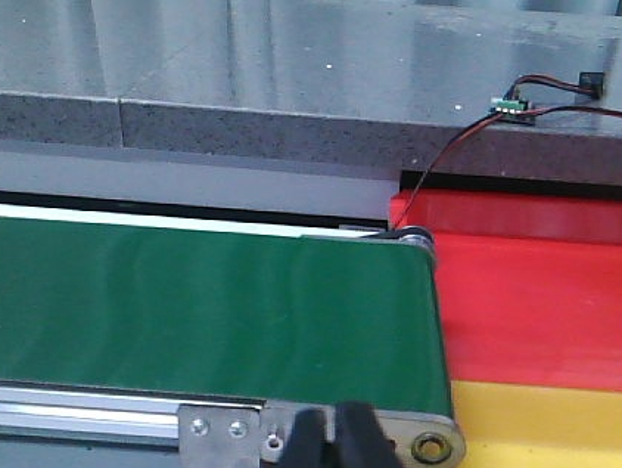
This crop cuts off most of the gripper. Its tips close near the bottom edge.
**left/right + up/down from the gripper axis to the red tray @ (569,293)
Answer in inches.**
Move the gripper 6.5 inches right and 5.0 inches down.

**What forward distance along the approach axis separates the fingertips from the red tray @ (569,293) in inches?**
14.9 inches in the pointing direction.

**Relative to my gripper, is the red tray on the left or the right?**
That's right.

